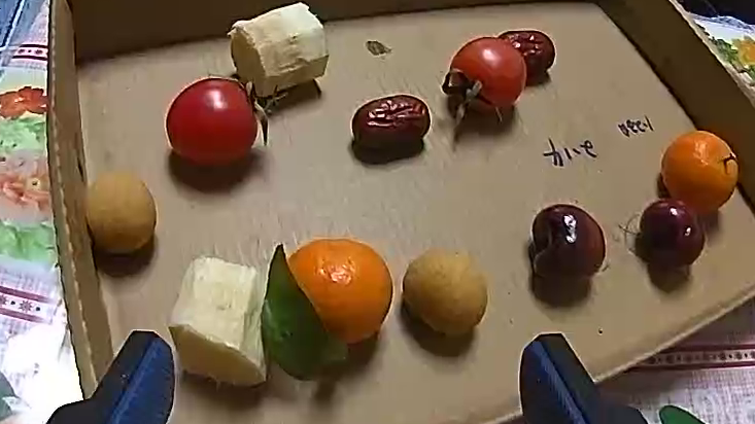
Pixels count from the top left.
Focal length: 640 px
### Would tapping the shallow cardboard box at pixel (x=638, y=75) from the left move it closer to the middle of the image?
No.

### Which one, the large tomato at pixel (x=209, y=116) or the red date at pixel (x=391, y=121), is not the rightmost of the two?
The large tomato.

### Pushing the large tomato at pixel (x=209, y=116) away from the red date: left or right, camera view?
Left.

